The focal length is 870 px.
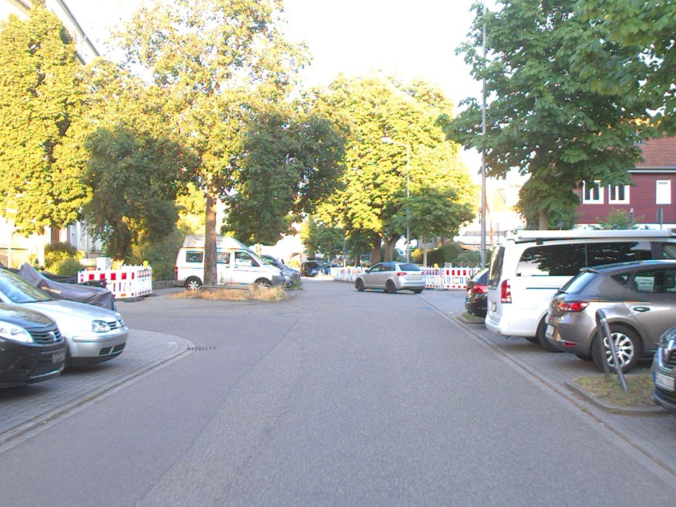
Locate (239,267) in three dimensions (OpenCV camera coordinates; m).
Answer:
(-4.27, 0.58, 38.26)

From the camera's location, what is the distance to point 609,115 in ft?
71.1

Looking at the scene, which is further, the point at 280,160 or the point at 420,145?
the point at 420,145

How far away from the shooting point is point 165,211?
46244 mm

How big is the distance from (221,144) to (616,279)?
72.9 feet

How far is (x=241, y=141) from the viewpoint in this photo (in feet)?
101

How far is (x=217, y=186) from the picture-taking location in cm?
3529

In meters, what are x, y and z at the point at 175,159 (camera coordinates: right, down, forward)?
(-6.95, -3.83, 37.82)

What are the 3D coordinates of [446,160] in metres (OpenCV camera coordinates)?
(8.23, -6.72, 65.68)

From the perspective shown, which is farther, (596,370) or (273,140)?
(273,140)

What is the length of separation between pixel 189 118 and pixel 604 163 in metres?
15.6

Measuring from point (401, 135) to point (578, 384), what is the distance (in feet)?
180

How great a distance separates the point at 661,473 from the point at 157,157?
27.5 meters

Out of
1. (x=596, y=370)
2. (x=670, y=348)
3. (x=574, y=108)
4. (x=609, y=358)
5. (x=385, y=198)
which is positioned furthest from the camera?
(x=385, y=198)

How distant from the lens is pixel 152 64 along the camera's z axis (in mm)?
35517

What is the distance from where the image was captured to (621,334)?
37.6 feet

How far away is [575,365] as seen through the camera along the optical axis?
12.4m

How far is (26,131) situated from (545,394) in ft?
93.9

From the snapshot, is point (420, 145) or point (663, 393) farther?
point (420, 145)

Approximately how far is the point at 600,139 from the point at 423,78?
5076 cm

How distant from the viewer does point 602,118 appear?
70.8 feet

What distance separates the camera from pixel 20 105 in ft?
112

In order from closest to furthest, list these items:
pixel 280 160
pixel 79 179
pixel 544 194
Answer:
pixel 544 194 → pixel 280 160 → pixel 79 179
